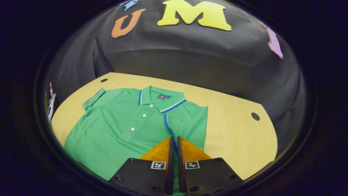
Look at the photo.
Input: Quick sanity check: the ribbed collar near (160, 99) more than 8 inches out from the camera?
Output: Yes.
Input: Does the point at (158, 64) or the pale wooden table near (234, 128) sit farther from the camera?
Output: The point at (158, 64).
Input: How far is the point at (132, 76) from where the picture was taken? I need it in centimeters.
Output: 46.8 centimeters from the camera.
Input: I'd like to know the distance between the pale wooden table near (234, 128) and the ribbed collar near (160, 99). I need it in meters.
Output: That's roughly 0.270 meters.
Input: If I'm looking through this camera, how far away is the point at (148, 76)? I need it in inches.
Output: I'd estimate 18.7 inches.
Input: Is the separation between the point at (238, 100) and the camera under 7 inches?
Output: No.
